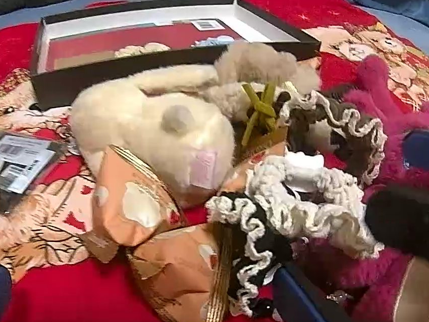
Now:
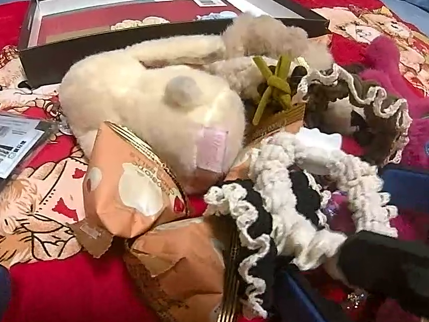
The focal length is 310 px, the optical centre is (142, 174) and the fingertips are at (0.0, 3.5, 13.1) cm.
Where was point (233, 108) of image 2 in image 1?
[224, 132]
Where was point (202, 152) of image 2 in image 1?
[194, 172]
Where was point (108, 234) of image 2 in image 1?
[114, 243]
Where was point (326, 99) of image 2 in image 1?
[306, 121]
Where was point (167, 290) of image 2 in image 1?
[160, 290]
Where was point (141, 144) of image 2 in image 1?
[141, 165]
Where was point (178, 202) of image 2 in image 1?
[174, 215]
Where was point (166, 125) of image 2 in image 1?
[164, 148]
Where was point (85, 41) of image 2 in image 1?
[91, 67]
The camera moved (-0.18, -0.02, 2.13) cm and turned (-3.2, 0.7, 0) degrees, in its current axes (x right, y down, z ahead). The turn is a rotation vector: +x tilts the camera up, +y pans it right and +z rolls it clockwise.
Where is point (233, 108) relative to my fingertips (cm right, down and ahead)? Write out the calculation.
Same point in image 1: (224, 132)
Lens distortion: too large to triangulate
Estimated depth: about 14.2 cm
Right of the camera: about 4.4 cm
Down from the camera: about -3.2 cm
Offset = (right, down, depth) - fingertips = (4.4, -3.2, 14.2) - (0.0, 3.5, 13.1) = (4.4, -6.7, 1.1) cm
Between the fingers? no
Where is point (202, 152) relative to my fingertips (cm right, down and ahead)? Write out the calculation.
Same point in image 1: (194, 172)
Lens distortion: small
Without the rotation = (194, 172) rotated by (3.2, -0.7, 0) degrees = (190, 155)
Shift in x = 190 - 202 = -12 px
Pixels from centre = 190 - 142 = 48 px
Depth = (focal length * move right - pixels from centre * move ahead) / shift = (310 * (-0.18) - 48 * 2.13) / (-12) = (-55.8 - 102.24) / (-12) = -158.04 / (-12) = 13.2 cm
Right of the camera = (x - centre x) * depth / focal length = (202 - 142) * 13.2 / 310 = 2.6 cm
Down from the camera = (y - centre y) * depth / focal length = (152 - 174) * 13.2 / 310 = -0.9 cm
Offset = (right, down, depth) - fingertips = (2.6, -0.9, 13.2) - (0.0, 3.5, 13.1) = (2.6, -4.4, 0.1) cm
Between the fingers? no
